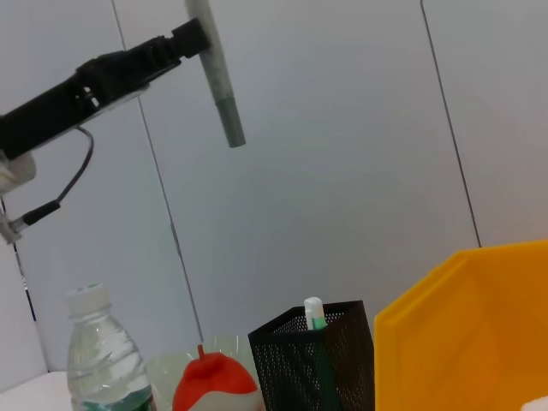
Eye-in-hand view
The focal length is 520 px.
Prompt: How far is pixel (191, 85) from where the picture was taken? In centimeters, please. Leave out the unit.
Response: 66.5

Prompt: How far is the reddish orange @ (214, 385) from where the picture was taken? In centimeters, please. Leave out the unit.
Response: 49.9

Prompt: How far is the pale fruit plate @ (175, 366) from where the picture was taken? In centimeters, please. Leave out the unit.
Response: 62.9

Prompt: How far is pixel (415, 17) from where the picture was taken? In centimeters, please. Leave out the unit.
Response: 50.8

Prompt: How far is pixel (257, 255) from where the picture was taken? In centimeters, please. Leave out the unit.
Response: 65.8

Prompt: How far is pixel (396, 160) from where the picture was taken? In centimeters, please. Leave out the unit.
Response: 54.3

